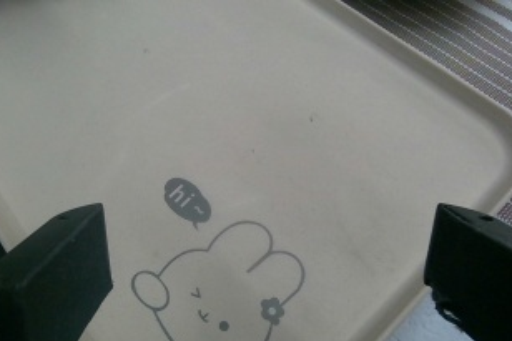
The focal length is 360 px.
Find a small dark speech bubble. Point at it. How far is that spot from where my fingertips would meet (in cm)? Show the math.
Where the fingertips would meet: at (262, 220), depth ≈ 11.2 cm
Small dark speech bubble: at (187, 200), depth ≈ 19.7 cm
Forward = object depth - fingertip depth = 19.7 - 11.2 = 8.5 cm
Right of the fingertips ≈ -3.4 cm
Down from the fingertips ≈ -0.6 cm
Distance = √(forward² + right² + down²) = √(8.5² + (-3.4)² + (-0.6)²) = 9.2 cm
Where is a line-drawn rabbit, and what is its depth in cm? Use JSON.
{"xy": [218, 313], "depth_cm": 17.0}
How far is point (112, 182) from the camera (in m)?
0.202
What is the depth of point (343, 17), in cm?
26.4
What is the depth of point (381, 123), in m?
0.224
